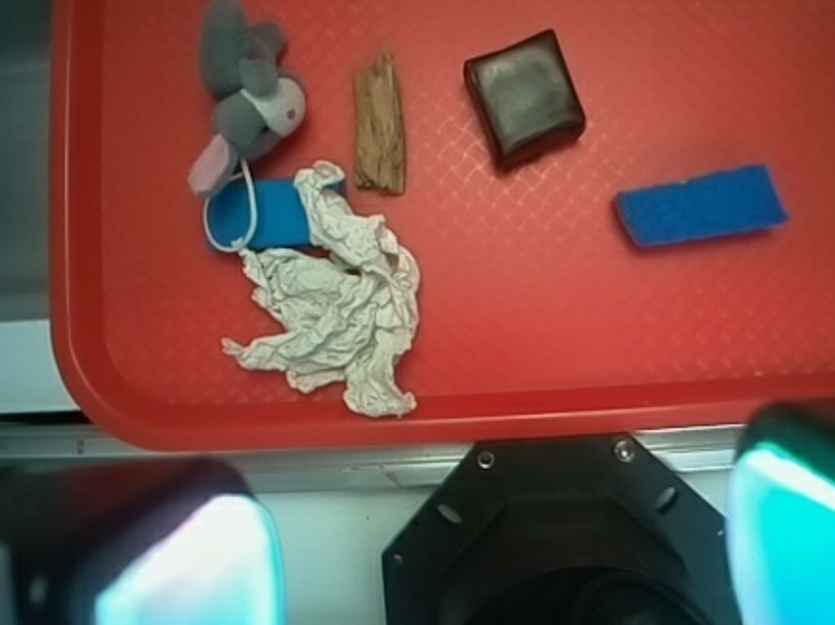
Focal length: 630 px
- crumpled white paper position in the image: (333, 301)
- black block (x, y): (522, 100)
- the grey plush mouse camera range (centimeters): 27.6
